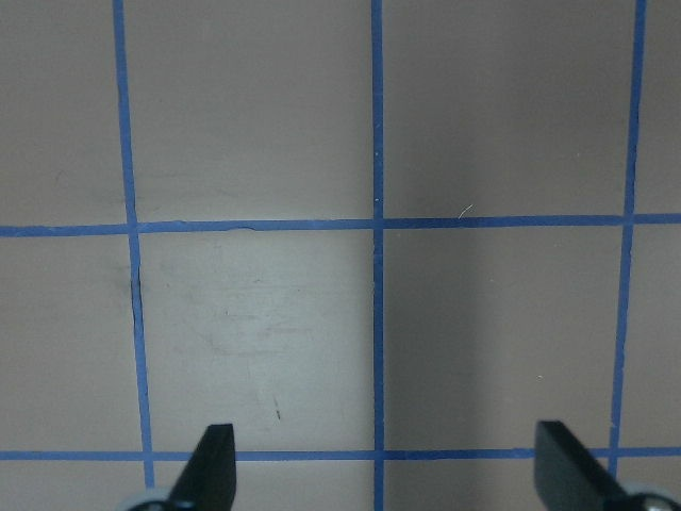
Point (368,138) lies at roughly 0.469 m from the camera.
The depth of point (125,349) is 0.499 m.
The estimated depth of point (474,27) from the camera is 0.455 m.
